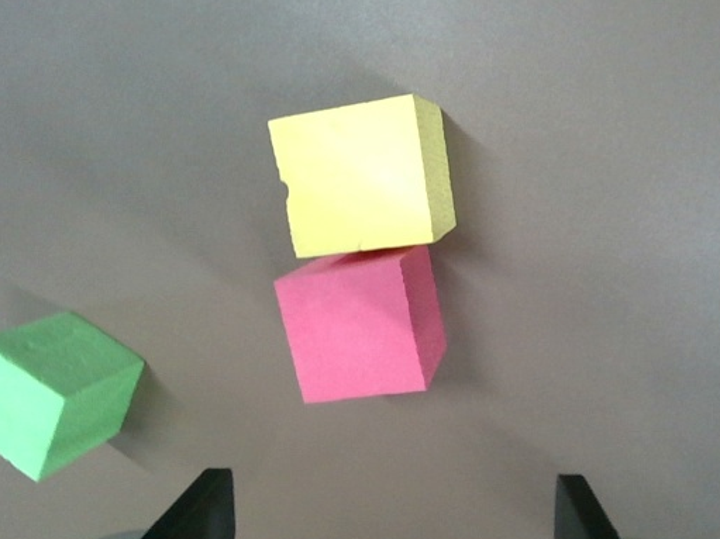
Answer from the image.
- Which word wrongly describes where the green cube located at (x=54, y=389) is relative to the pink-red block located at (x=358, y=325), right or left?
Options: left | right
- right
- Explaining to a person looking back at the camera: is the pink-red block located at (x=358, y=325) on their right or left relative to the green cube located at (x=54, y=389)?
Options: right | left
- left
